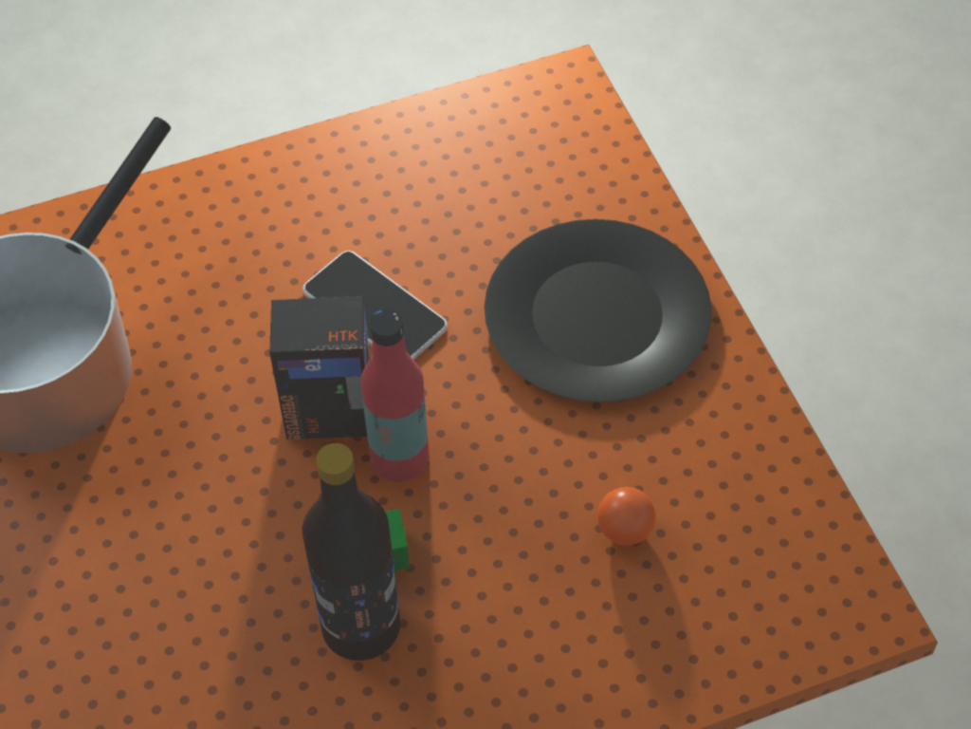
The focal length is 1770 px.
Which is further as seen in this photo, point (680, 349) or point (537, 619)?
point (680, 349)

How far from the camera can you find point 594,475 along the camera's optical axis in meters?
1.79

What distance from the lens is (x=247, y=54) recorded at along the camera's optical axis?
9.936 feet

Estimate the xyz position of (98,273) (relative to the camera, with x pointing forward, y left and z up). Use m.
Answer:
(1.834, 0.401, 0.094)

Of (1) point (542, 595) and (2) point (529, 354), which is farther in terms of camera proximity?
(2) point (529, 354)

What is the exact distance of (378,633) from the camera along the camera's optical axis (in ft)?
5.40

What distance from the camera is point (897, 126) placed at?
2913mm

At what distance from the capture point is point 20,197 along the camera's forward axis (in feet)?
9.36

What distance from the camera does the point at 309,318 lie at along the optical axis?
1716mm

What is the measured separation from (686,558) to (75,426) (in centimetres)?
63.1

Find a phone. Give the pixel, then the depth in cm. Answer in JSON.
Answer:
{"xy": [376, 297], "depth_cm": 191.4}

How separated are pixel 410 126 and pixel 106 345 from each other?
48.8 cm

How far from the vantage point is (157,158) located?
289.6cm

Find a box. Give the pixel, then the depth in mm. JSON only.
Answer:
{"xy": [320, 365], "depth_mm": 1715}

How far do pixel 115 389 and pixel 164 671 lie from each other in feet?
1.03

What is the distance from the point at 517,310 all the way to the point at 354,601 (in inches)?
17.49

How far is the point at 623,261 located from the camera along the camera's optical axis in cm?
194.1

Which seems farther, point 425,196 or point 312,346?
point 425,196

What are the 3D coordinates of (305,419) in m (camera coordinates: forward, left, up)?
(1.791, 0.182, -0.055)
